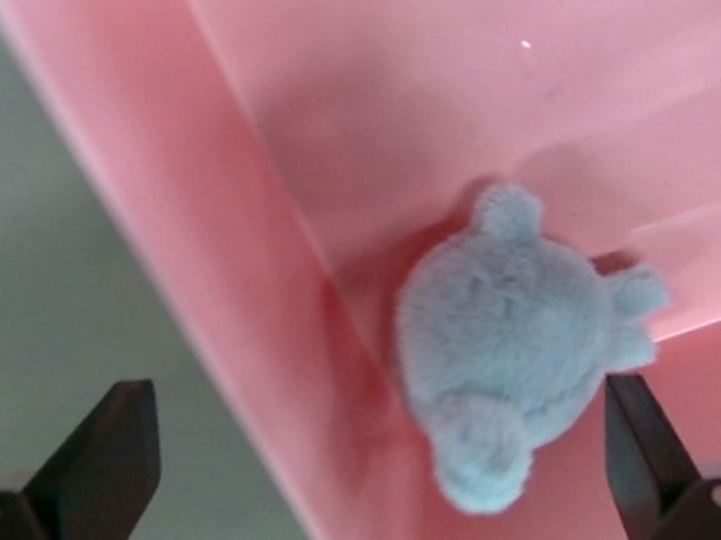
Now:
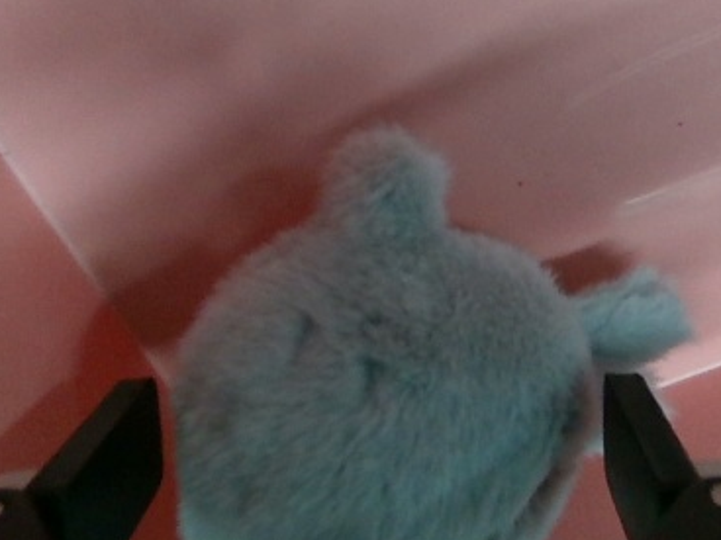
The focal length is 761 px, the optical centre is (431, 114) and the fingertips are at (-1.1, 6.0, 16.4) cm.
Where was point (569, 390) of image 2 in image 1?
[602, 322]
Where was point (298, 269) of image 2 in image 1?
[468, 253]
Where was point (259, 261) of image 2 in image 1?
[443, 249]
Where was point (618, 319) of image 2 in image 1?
[628, 290]
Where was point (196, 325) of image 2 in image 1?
[409, 286]
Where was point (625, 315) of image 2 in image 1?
[632, 288]
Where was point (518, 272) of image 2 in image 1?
[576, 262]
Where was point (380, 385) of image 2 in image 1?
[513, 309]
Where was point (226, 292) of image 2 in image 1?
[427, 264]
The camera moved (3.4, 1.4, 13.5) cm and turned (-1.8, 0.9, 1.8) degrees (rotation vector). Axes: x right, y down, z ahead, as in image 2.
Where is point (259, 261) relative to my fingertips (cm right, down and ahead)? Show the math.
Match in image 1: (443, 249)
Lens distortion: small
With the camera's turn undone = (443, 249) rotated by (1.8, -0.9, -1.8) degrees = (435, 224)
Shift in x = 435 - 259 = 176 px
Pixels from centre = 435 - 431 = 4 px
Depth = (focal length × move right - pixels from centre × move ahead) / shift = (761 × 3.4 - 4 × 13.5) / 176 = (2587.4 - 54) / 176 = 2533.4 / 176 = 14.4 cm
Right of the camera = (x - centre x) × depth / focal length = (259 - 431) × 14.4 / 761 = -3.3 cm
Down from the camera = (y - centre y) × depth / focal length = (261 - 114) × 14.4 / 761 = 2.8 cm
Offset = (right, down, depth) - fingertips = (-3.3, 2.8, 14.4) - (-1.1, 6.0, 16.4) = (-2.2, -3.2, -2.0) cm
If I closed now, would that point be between the fingertips? no
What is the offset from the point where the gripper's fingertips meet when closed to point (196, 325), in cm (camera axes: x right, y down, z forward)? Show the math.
Match in image 1: (409, 286)
Lens distortion: small
With the camera's turn undone = (409, 286) rotated by (1.8, -0.9, -1.8) degrees = (402, 262)
Shift in x = 402 - 196 = 206 px
Pixels from centre = 402 - 431 = -29 px
Depth = (focal length × move right - pixels from centre × move ahead) / shift = (761 × 3.4 - (-29) × 13.5) / 206 = (2587.4 - (-391.5)) / 206 = 2978.9 / 206 = 14.5 cm
Right of the camera = (x - centre x) × depth / focal length = (196 - 431) × 14.5 / 761 = -4.5 cm
Down from the camera = (y - centre y) × depth / focal length = (325 - 114) × 14.5 / 761 = 4.0 cm
Offset = (right, down, depth) - fingertips = (-4.5, 4.0, 14.5) - (-1.1, 6.0, 16.4) = (-3.4, -2.0, -1.9) cm
If I closed now, would that point be between the fingertips? no
